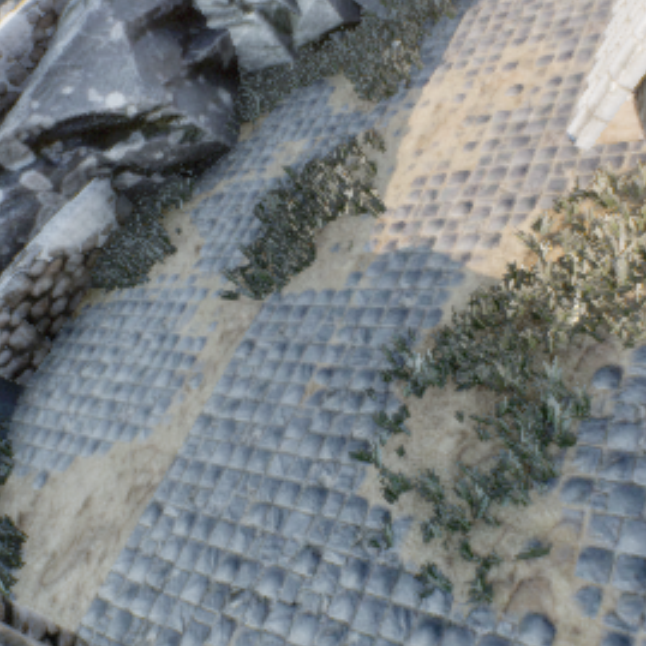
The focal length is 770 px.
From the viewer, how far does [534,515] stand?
567 centimetres

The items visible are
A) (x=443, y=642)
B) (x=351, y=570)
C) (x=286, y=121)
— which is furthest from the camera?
(x=286, y=121)

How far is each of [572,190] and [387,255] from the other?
2.07 m

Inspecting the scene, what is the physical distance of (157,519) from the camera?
7.61m

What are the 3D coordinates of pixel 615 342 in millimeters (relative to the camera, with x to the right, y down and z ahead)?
(2391, 137, 6225)

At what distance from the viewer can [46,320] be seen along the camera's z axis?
10.8m

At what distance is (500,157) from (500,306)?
92.4 inches

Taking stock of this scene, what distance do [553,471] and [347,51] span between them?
7.82m

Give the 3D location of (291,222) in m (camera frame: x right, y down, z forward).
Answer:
(-0.37, -1.27, 9.40)

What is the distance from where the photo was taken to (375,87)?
35.2 feet

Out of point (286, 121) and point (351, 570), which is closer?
point (351, 570)

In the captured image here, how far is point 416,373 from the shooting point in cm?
683

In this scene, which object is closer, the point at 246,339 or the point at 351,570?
the point at 351,570

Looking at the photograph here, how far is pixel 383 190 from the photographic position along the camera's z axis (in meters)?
9.18

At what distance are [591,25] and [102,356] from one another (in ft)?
24.3

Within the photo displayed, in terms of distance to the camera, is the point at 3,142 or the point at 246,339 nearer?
the point at 246,339

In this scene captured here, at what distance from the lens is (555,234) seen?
24.0 feet

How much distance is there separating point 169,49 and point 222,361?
608 centimetres

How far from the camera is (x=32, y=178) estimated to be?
10749mm

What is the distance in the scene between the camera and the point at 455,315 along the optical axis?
279 inches

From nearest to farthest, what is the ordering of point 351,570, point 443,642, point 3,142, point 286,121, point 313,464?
point 443,642, point 351,570, point 313,464, point 3,142, point 286,121

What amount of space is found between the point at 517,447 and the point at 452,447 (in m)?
0.71

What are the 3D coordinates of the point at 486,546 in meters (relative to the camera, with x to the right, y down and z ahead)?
(1.20, 1.62, 5.71)
